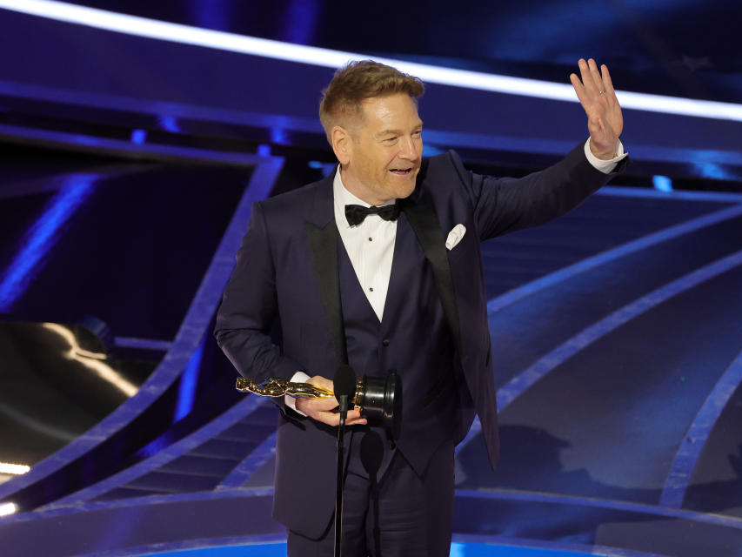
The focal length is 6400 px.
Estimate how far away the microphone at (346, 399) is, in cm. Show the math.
Edge pixels: (344, 363), (344, 426)
Physical size across the line of sight: about 12.1 cm
Apparent size = 426 - 363 = 63 px
Distance = focal length * physical size / apparent size = 6400 * 12.1 / 63 = 1229.2 cm
